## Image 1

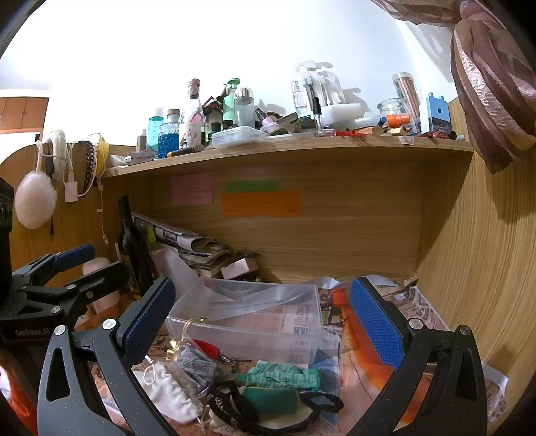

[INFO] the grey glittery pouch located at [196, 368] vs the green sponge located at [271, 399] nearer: The green sponge
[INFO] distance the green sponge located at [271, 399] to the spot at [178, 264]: 37 centimetres
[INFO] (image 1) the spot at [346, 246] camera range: 48 centimetres
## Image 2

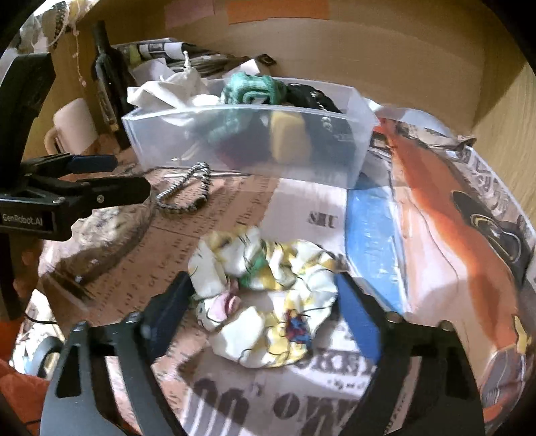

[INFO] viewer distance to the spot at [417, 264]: 12 centimetres
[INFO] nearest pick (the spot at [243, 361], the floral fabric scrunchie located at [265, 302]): The spot at [243, 361]
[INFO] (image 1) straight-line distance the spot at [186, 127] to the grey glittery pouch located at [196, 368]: 39 centimetres
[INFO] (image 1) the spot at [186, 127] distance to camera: 34 centimetres
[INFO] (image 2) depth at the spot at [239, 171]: 21 centimetres
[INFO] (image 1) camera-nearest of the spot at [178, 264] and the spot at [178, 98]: The spot at [178, 264]
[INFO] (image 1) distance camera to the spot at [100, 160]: 37 centimetres
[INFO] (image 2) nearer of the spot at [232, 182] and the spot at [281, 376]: The spot at [281, 376]
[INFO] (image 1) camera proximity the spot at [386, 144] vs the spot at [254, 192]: The spot at [386, 144]
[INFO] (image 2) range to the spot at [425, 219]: 15 centimetres
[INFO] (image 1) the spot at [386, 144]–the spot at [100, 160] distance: 57 centimetres
